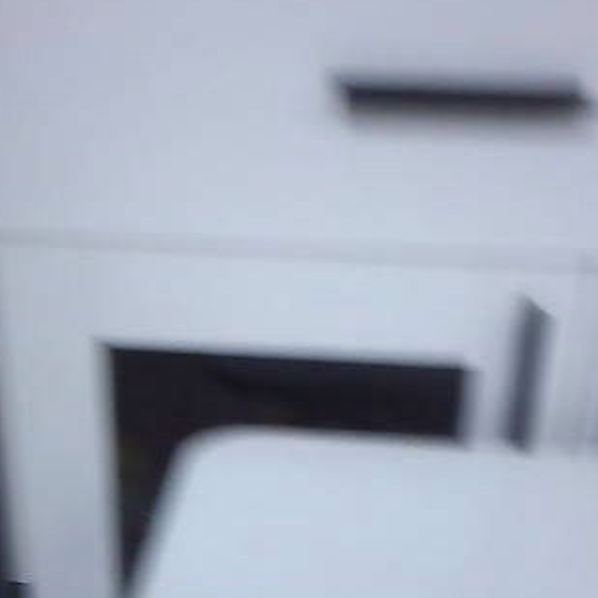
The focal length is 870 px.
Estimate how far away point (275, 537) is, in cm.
47.2
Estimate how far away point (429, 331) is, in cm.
58.9
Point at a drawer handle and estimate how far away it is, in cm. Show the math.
Location: (541, 99)
Edge pixels: (340, 94), (590, 101)
Size in pixels = √((590 - 340)² + (101 - 94)²) = 250 px
Physical size ≈ 14.6 cm
Distance from the camera = focal length · physical size / size in pixels = 870 · 14.6 / 250 = 50.8 cm
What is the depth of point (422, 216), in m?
0.556
